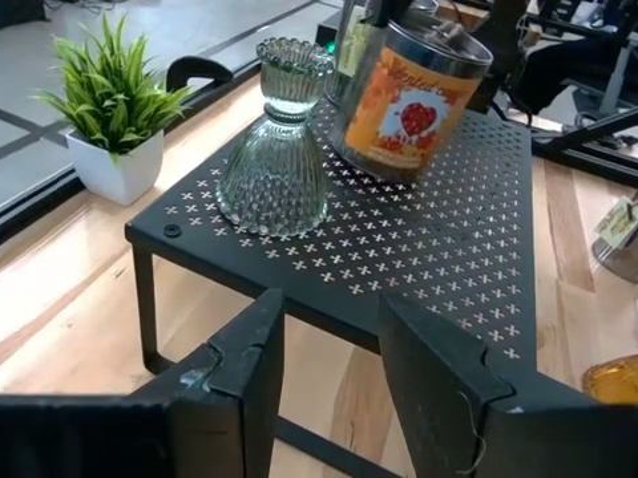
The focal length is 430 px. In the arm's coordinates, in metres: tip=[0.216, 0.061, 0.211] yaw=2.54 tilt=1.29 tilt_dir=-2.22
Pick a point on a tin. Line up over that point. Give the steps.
Tin: pixel (418, 98)
Spot straight below the gripper: below the picture
Gap right in the picture ≈ 0.064 m
Gap up in the picture ≈ 0.184 m
Picture right, in the arm's axes = (cos(yaw), sin(yaw)) = (cos(2.54), sin(2.54)) = (-0.824, 0.566)
Picture up, in the arm's axes = (-sin(yaw), cos(yaw)) = (-0.566, -0.824)
Move = gap right × picture right + gap up × picture up = 0.064 × (-0.824, 0.566) + 0.184 × (-0.566, -0.824) = (-0.157, -0.115) m
New position = tip + move = (0.216, 0.061) + (-0.157, -0.115) = (0.059, -0.054) m
Distance to move = √((-0.157)² + (-0.115)²) = 0.195 m
Lined up before moving (within 0.02 m)? 0.195 ≥ 0.02, so no
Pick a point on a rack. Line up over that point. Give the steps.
Rack: pixel (398, 252)
Spot straight below the gripper: below the picture
Gap right in the picture ≈ 0.062 m
Gap up in the picture ≈ 0.122 m
Picture right, in the arm's axes = (cos(yaw), sin(yaw)) = (cos(2.54), sin(2.54)) = (-0.824, 0.566)
Picture up, in the arm's axes = (-sin(yaw), cos(yaw)) = (-0.566, -0.824)
Move = gap right × picture right + gap up × picture up = 0.062 × (-0.824, 0.566) + 0.122 × (-0.566, -0.824) = (-0.120, -0.065) m
New position = tip + move = (0.216, 0.061) + (-0.120, -0.065) = (0.096, -0.004) m
Distance to move = √((-0.120)² + (-0.065)²) = 0.136 m
Lined up before moving (within 0.02 m)? 0.136 ≥ 0.02, so no
